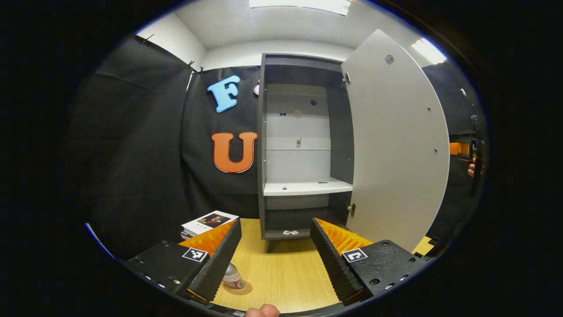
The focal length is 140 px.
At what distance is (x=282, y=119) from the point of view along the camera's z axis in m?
0.698

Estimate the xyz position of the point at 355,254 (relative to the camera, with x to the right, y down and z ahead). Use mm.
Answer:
(50, 71, 63)

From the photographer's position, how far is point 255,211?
2.746 feet

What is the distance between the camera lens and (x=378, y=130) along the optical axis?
0.320 m

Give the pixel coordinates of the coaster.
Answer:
(246, 288)

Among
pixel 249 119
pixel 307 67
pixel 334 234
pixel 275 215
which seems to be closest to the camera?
pixel 334 234

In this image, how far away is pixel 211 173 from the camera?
818 millimetres

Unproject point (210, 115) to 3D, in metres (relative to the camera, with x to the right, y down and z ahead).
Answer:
(-0.484, -0.350, 0.845)

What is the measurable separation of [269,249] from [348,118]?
2.272 feet

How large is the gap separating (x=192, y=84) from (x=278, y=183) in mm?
1090

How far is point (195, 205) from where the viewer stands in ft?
2.643

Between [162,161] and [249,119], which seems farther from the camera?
[249,119]

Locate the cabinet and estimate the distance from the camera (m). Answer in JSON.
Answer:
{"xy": [303, 145], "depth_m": 0.699}

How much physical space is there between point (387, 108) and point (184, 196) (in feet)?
3.658

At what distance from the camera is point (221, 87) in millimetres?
870

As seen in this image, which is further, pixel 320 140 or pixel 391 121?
pixel 320 140

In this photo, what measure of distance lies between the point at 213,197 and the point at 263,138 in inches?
25.17

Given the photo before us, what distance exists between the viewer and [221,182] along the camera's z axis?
82.4 cm

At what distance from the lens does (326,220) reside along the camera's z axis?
1.762 ft
